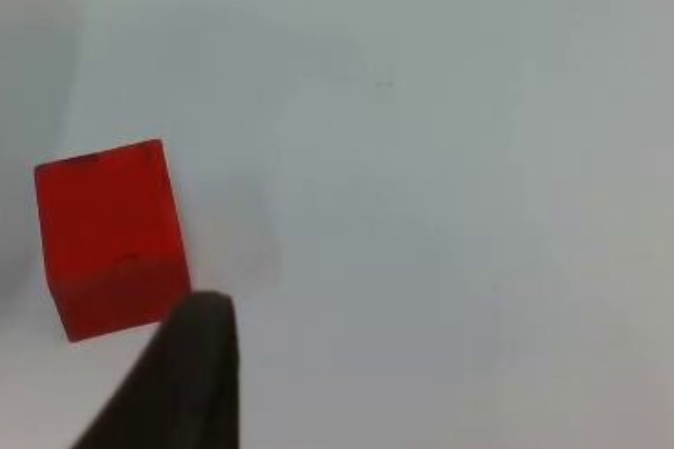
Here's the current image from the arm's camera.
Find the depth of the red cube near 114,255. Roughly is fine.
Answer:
Around 39 centimeters
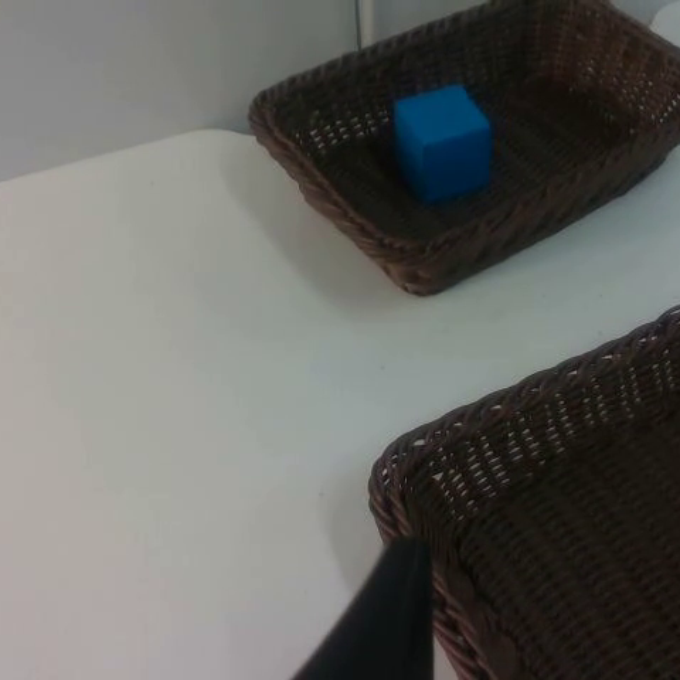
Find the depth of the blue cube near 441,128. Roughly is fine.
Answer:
Around 56 centimeters
